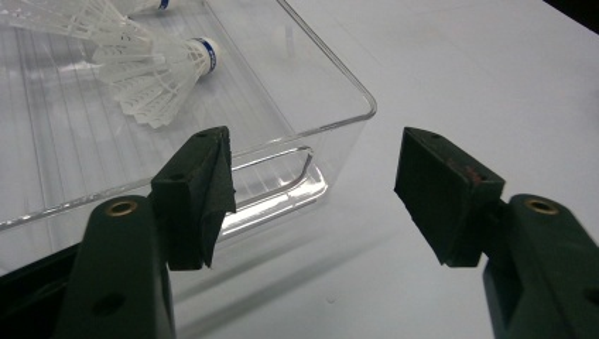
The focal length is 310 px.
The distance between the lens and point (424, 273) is 18.2 cm.
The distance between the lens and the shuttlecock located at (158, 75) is 21.5 cm.
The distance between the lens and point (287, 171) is 20.6 cm.
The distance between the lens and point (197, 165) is 8.1 cm.
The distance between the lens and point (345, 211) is 19.6 cm.
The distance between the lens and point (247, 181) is 19.4 cm.
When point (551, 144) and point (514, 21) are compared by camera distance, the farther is point (514, 21).
